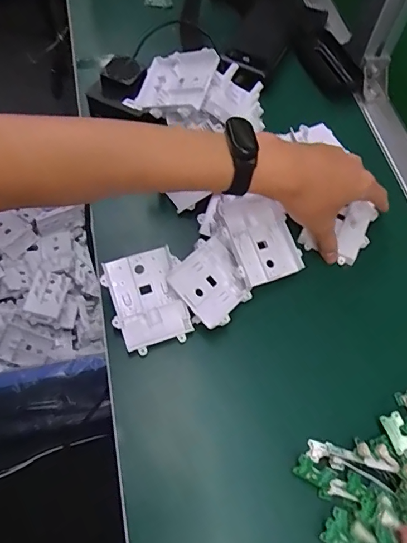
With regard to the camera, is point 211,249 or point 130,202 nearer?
point 211,249

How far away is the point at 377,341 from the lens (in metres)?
0.431

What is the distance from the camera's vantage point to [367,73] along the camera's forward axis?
0.556m

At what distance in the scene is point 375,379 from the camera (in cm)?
41.4

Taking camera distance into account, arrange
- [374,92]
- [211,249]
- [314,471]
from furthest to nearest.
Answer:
1. [374,92]
2. [211,249]
3. [314,471]

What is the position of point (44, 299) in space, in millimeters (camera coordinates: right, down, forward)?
(-268, 47, 760)

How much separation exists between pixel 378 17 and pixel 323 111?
0.404ft

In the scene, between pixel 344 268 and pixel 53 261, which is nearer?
pixel 344 268

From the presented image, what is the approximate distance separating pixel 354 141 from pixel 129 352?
42.5 centimetres

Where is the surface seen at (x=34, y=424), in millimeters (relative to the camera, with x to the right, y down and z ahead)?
(-250, 226, 668)

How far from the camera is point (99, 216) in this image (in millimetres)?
482

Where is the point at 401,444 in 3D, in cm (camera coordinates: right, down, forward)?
(15.9, 13.9, 35.8)

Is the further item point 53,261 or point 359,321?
point 53,261

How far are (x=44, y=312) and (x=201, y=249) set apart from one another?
0.440 m

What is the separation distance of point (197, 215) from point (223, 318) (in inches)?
4.70

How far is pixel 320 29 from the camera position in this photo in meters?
0.594

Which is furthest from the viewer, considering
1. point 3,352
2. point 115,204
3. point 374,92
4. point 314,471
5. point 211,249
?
point 3,352

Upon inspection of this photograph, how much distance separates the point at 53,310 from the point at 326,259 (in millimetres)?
494

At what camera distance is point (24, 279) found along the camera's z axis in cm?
78.2

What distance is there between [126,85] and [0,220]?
38.8 cm

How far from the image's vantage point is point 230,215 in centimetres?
41.4

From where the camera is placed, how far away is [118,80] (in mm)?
510

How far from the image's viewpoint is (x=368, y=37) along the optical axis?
523 mm
